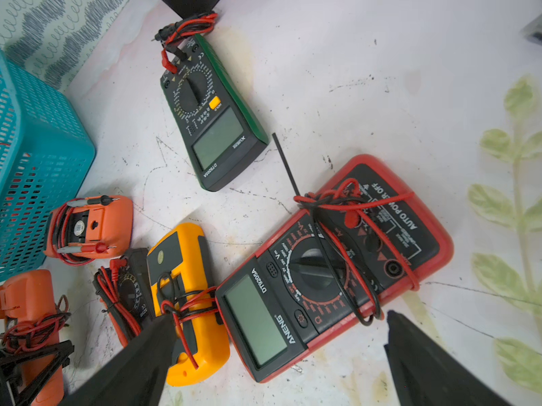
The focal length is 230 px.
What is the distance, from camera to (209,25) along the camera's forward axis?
0.925 ft

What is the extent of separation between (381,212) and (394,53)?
13.2cm

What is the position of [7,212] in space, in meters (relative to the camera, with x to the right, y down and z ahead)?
(-0.391, 0.013, 0.348)

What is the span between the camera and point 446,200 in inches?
6.42

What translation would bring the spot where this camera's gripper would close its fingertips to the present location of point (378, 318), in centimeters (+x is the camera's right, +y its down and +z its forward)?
(6.8, 2.2, 5.4)

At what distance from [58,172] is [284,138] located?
0.376 metres

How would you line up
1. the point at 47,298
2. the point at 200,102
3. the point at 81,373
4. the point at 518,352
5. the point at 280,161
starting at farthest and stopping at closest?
the point at 81,373
the point at 47,298
the point at 200,102
the point at 280,161
the point at 518,352

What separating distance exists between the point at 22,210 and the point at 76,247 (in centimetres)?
14.1

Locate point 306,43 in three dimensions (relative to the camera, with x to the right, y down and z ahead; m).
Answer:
(0.037, -0.151, 0.227)

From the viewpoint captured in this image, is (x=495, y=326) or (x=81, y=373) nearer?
(x=495, y=326)

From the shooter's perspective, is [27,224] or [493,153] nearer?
[493,153]

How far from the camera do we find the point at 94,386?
62 millimetres

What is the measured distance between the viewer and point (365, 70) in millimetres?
197

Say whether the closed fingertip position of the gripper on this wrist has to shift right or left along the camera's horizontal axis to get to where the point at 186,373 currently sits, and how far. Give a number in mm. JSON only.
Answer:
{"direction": "left", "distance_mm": 77}

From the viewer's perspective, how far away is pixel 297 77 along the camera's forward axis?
0.752 feet

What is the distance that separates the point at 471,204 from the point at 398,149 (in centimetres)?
6.2

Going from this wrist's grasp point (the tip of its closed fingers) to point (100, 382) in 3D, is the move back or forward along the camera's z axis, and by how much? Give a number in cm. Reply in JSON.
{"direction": "back", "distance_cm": 3.3}

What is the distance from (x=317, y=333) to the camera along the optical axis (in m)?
0.168

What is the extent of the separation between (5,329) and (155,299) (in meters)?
0.227

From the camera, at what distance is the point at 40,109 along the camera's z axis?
0.344m

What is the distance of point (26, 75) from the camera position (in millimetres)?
390

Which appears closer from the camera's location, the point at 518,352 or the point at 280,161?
the point at 518,352

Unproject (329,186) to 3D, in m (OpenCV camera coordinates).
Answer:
(0.045, -0.012, 0.171)

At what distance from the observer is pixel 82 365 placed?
0.374 m

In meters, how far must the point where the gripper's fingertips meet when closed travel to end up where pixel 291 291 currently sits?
0.086

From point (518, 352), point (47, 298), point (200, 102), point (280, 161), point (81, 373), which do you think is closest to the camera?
point (518, 352)

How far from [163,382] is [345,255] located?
0.115m
